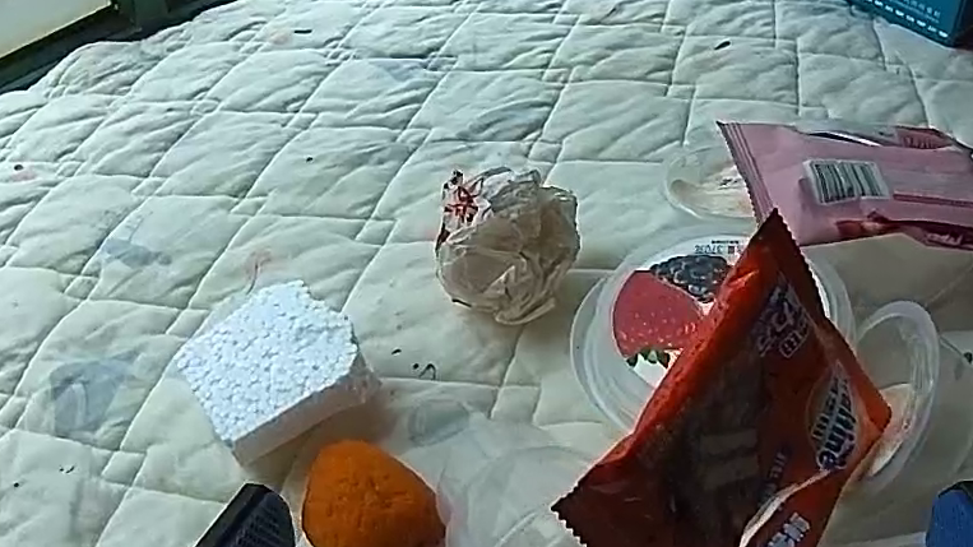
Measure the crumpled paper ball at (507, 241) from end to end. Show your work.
True size ≈ 5.9 cm
Opposite edges: (496, 324), (517, 171)
Size in the image = √((517 - 496)² + (324 - 171)²) = 154 px
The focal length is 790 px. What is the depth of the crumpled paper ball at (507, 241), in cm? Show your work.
Depth = focal length × true size / size in the image = 790 × 5.9 / 154 = 30.3 cm
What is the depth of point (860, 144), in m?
0.31
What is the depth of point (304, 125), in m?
0.42
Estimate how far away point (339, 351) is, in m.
0.26
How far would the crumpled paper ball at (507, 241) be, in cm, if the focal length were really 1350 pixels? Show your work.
Depth = focal length × true size / size in the image = 1350 × 5.9 / 154 = 51.7 cm
